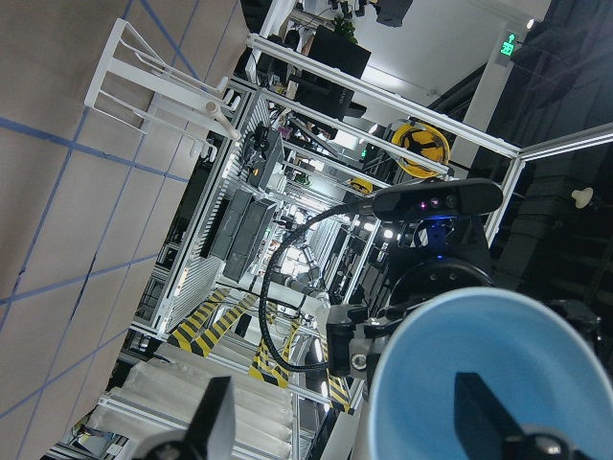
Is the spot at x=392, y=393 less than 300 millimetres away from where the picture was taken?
yes

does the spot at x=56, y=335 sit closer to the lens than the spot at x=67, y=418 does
yes

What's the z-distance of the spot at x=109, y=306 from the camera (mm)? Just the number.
1101

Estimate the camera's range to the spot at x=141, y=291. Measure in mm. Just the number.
1344

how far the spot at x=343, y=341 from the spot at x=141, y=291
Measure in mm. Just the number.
1236

